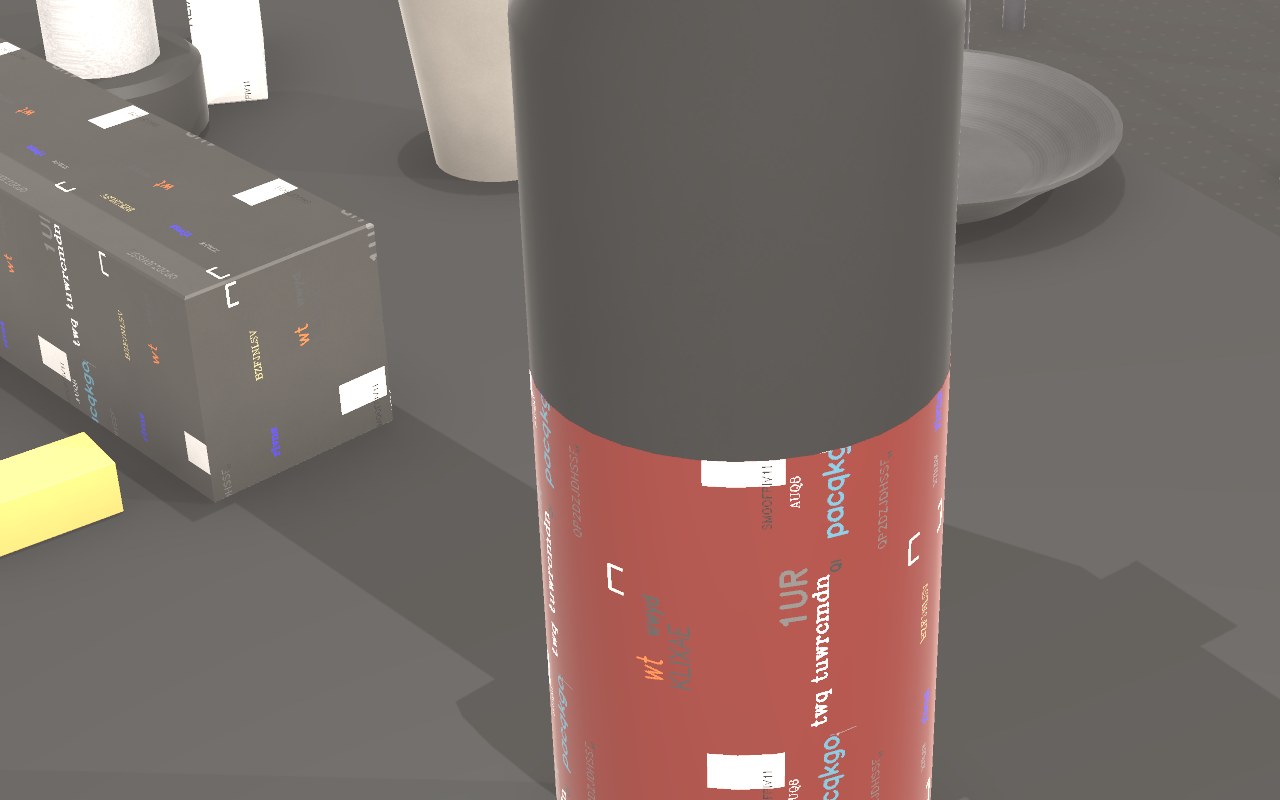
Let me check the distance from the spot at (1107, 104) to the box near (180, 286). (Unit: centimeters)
40.4 centimetres
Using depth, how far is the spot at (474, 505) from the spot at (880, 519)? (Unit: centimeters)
27.6 centimetres
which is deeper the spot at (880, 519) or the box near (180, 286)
the box near (180, 286)
